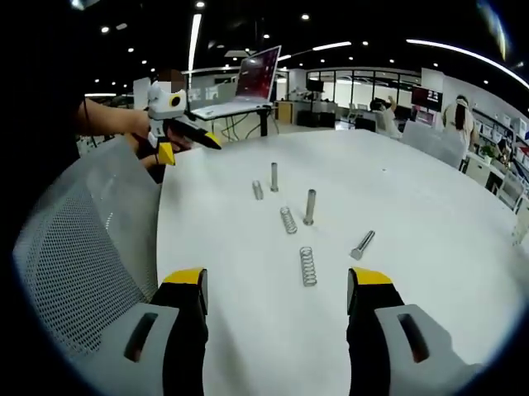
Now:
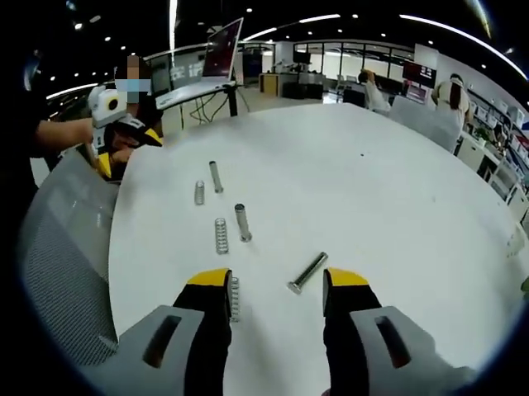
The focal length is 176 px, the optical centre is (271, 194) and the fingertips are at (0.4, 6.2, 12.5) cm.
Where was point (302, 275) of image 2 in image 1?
[361, 244]
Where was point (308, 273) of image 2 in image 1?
[365, 243]
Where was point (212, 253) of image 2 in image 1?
[281, 234]
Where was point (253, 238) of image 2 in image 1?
[314, 222]
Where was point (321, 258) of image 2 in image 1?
[371, 234]
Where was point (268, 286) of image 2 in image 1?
[335, 255]
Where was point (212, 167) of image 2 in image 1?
[273, 168]
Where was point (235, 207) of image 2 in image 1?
[309, 191]
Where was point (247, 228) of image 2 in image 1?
[312, 214]
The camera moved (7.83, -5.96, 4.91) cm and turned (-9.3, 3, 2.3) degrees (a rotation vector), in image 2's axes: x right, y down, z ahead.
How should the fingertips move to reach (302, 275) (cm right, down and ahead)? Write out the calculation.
In image 1: (361, 244)
Lens distortion: noticeable, but triangulation still works here
With the camera's turn undone = (361, 244) rotated by (9.3, -3, -2.3) degrees = (348, 210)
Disparity in y = 210 - 275 = -65 px
Pixels from centre = 210 - 194 = 16 px
Depth = (focal length * move down - pixels from centre * move ahead) / disparity = (176 * (-5.96) - 16 * 4.91) / (-65) = (-1048.96 - 78.56) / (-65) = -1127.52 / (-65) = 17.3 cm
Right of the camera ~ 3.4 cm
Down from the camera ~ 8.7 cm
From the fingertips = (right, down, depth) - fingertips = (3.4, 8.7, 17.3) - (0.4, 6.2, 12.5) = (3.0, 2.5, 4.8) cm
Between the fingers? no
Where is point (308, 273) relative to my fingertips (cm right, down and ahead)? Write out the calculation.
In image 1: (365, 243)
Lens distortion: noticeable, but triangulation still works here
With the camera's turn undone = (365, 243) rotated by (9.3, -3, -2.3) degrees = (352, 209)
Disparity in y = 209 - 273 = -64 px
Pixels from centre = 209 - 194 = 15 px
Depth = (focal length * move down - pixels from centre * move ahead) / disparity = (176 * (-5.96) - 15 * 4.91) / (-64) = (-1048.96 - 73.65) / (-64) = -1122.61 / (-64) = 17.5 cm
Right of the camera ~ 4.1 cm
Down from the camera ~ 8.6 cm
From the fingertips = (right, down, depth) - fingertips = (4.1, 8.6, 17.5) - (0.4, 6.2, 12.5) = (3.7, 2.4, 5.0) cm
Between the fingers? no
